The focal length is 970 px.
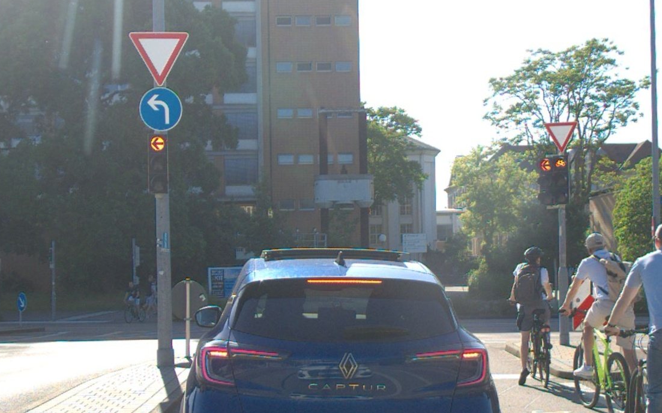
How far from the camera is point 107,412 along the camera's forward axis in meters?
9.29

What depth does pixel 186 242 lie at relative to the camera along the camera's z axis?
175 ft

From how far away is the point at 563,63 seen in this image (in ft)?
232

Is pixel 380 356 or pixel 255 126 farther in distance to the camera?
pixel 255 126

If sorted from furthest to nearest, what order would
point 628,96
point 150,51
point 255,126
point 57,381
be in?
point 255,126 > point 628,96 > point 150,51 > point 57,381

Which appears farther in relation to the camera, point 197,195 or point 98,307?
point 197,195

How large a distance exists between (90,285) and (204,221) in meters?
9.36

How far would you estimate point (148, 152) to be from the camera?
54375 mm

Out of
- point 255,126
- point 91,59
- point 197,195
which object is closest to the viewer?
point 91,59

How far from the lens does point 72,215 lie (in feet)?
164

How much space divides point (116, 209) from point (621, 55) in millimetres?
38645

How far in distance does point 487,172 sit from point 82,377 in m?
67.8

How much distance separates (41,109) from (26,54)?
14917mm

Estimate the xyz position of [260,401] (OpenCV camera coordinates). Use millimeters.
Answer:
(-357, 939, 4850)

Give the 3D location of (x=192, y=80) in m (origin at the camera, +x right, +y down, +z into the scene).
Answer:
(-7.68, -6.71, 54.39)

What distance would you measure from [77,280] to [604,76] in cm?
4128

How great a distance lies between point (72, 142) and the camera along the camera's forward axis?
50.5 metres

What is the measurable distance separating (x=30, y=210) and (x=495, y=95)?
35.1m

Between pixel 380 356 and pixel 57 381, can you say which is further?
pixel 57 381

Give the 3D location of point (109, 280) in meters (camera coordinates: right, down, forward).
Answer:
(-12.95, 4.15, 56.63)

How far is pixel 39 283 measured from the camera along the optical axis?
65.8 m

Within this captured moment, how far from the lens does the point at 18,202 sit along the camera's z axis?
161 feet

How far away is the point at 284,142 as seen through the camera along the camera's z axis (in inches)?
3146
